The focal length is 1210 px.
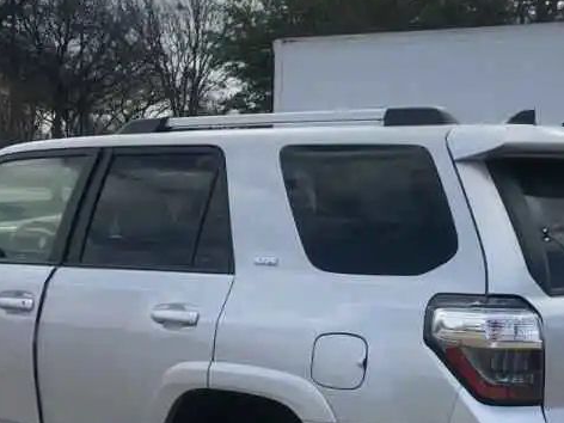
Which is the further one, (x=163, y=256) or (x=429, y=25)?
(x=429, y=25)

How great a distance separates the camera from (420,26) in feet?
111

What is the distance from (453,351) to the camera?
3.45 meters

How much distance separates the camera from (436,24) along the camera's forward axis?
34.0 m

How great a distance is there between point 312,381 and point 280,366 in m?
0.14

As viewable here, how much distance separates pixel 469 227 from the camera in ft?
11.9

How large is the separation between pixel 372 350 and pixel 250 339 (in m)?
0.50

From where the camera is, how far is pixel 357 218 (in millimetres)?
3925

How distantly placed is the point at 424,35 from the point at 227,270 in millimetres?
11346

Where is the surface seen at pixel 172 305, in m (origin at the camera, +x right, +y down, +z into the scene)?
(-0.38, 0.33, 4.24)

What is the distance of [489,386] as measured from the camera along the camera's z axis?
3410mm

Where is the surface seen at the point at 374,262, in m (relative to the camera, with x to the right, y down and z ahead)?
(0.29, 0.16, 3.79)

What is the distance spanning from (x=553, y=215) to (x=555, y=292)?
33 cm

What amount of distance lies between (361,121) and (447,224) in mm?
868

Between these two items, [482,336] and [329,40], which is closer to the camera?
[482,336]

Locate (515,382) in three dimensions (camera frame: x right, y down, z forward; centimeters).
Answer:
(67, 49, 342)

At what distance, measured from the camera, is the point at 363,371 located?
11.8 ft

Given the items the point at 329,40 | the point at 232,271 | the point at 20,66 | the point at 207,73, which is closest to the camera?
the point at 232,271

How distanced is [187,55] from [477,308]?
164 ft

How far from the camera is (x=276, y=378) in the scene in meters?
3.79

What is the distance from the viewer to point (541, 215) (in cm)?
378

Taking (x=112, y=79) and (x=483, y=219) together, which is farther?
(x=112, y=79)

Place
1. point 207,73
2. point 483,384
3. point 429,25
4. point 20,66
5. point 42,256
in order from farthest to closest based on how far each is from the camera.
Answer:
1. point 207,73
2. point 20,66
3. point 429,25
4. point 42,256
5. point 483,384
